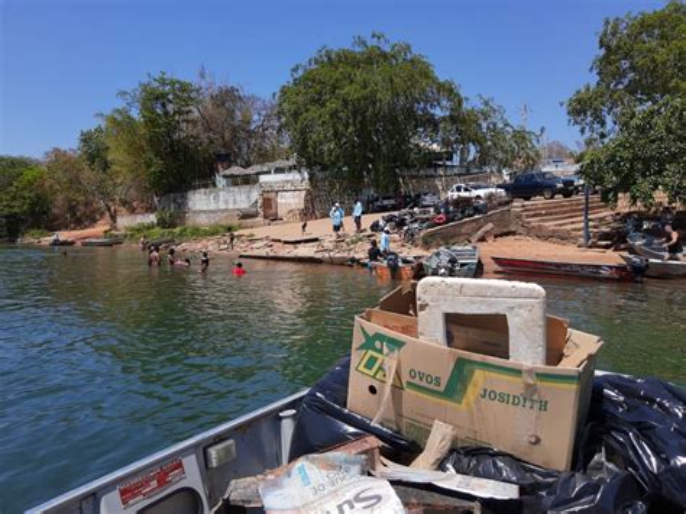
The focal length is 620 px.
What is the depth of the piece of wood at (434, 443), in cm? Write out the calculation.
Endpoints: (448, 424), (423, 469)
Physical size ≈ 32.3 cm
Apparent size = √((448 - 423)² + (469 - 424)²) = 51 px
Distance from the camera = focal length × physical size / apparent size = 620 × 32.3 / 51 = 392.7 cm
